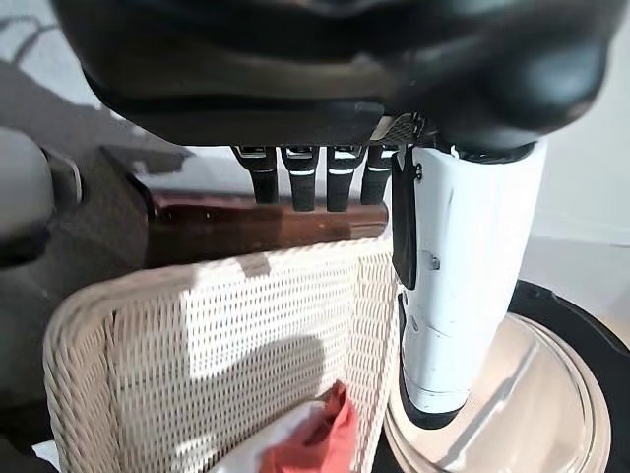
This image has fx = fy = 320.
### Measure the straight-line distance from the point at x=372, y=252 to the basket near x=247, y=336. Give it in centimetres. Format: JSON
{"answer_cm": 14.9}

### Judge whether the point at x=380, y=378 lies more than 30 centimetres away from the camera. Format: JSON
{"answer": true}

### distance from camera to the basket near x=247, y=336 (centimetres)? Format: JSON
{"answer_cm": 31.5}

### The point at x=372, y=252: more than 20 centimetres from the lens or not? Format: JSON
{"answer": true}

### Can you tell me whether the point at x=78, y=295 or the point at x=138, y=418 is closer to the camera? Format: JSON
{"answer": "point at x=78, y=295"}

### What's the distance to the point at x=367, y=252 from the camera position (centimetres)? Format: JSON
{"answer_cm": 30.7}

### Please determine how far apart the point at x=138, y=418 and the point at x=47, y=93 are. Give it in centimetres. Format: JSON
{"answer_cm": 43.6}

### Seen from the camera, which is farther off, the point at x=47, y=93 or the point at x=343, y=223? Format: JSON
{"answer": "point at x=47, y=93"}

